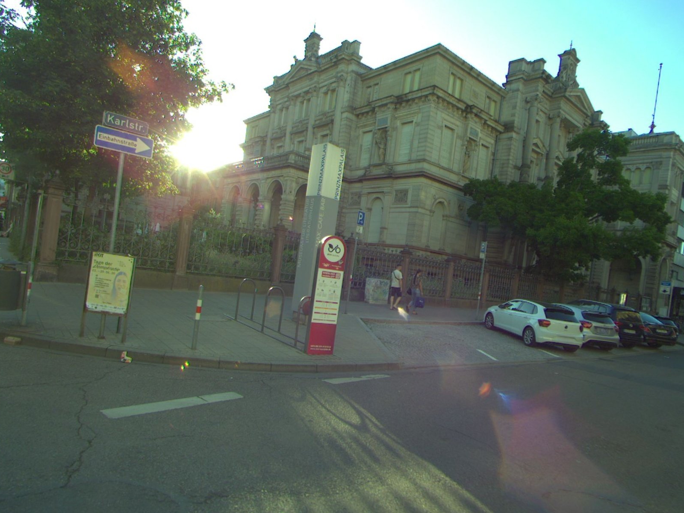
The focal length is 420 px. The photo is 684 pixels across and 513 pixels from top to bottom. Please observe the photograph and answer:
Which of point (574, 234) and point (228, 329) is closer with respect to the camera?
point (228, 329)

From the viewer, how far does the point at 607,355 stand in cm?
1515

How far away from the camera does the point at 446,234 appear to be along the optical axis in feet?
101

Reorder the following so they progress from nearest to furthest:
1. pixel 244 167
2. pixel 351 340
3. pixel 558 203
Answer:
1. pixel 351 340
2. pixel 558 203
3. pixel 244 167

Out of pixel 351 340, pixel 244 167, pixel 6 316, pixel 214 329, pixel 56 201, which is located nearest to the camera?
pixel 6 316

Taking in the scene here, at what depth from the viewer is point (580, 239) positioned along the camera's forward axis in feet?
77.8

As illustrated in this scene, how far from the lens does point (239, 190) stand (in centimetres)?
4008

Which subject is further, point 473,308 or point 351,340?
point 473,308

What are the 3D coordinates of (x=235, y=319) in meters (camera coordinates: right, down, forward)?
(-2.53, 1.45, 9.96)

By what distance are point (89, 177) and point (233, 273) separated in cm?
495

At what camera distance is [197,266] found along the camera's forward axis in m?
13.2

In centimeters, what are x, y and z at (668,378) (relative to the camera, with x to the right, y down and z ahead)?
(871, 314, 1141)

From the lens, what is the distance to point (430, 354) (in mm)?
10132

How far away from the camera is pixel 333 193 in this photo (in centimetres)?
1034

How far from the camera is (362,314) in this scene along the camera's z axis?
1408 cm

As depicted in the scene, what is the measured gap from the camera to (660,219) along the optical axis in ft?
88.2

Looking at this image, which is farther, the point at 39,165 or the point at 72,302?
the point at 39,165

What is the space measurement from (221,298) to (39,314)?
18.8ft

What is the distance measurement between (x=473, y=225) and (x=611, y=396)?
26.3 metres

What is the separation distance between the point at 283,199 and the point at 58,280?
71.8ft

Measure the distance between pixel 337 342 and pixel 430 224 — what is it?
2319 cm

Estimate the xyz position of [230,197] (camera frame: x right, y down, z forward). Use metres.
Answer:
(-10.56, -5.36, 39.68)

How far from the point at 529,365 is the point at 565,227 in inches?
611
